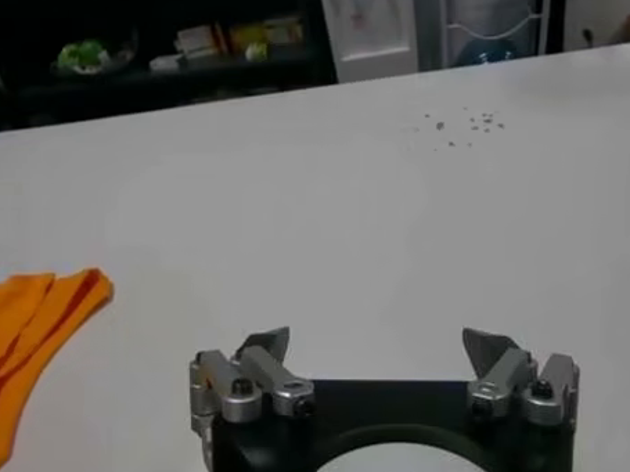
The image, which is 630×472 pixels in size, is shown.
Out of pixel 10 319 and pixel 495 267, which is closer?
pixel 495 267

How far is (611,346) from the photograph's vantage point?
284 mm

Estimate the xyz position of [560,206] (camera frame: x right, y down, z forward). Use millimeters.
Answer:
(219, -26, 385)

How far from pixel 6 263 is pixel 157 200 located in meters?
0.171

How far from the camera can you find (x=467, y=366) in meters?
0.301

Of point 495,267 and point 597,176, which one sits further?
point 597,176

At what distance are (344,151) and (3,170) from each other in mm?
523

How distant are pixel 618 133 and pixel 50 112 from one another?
8.053 feet

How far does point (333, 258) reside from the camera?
1.334 feet

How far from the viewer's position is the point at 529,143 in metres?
0.462

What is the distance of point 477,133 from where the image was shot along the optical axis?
49.7 centimetres

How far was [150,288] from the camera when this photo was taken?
0.436 metres

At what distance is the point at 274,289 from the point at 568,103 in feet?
1.306

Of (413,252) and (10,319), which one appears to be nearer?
(413,252)

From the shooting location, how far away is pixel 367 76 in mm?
1626

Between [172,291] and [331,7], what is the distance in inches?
53.49

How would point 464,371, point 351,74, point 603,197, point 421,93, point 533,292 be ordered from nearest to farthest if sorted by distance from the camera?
point 464,371, point 533,292, point 603,197, point 421,93, point 351,74

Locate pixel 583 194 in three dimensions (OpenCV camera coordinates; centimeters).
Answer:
(24.4, -3.8, 38.9)

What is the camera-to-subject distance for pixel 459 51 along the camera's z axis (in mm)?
1640

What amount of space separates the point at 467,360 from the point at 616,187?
8.93 inches

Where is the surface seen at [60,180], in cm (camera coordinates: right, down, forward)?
(-34.3, -7.5, 64.3)

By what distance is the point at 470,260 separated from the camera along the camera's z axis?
367 mm

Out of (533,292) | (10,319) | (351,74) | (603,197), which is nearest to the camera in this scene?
(533,292)
